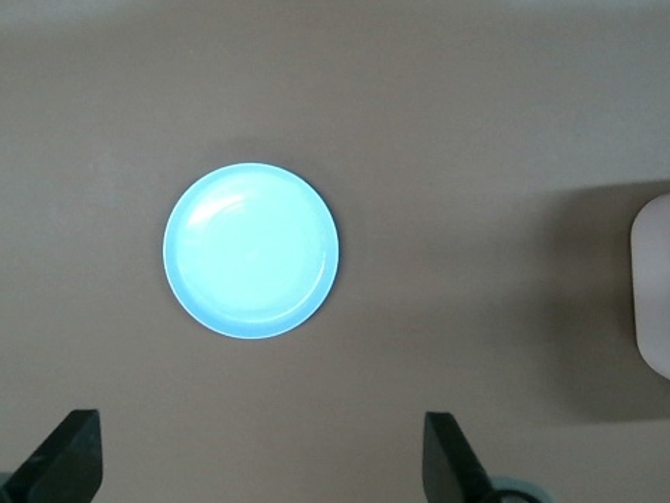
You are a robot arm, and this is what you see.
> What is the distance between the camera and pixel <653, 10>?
597 millimeters
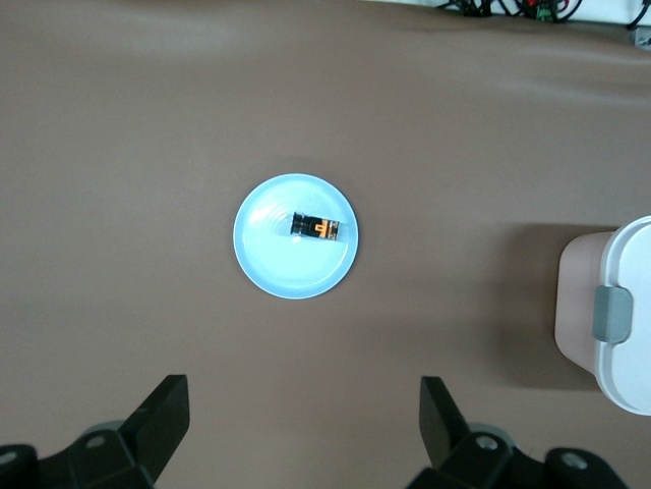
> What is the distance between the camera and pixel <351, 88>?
596 millimeters
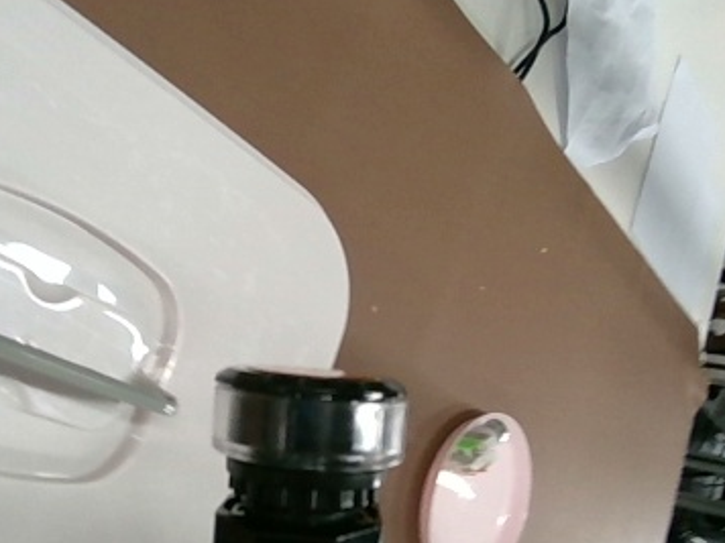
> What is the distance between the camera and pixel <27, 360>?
274 millimeters
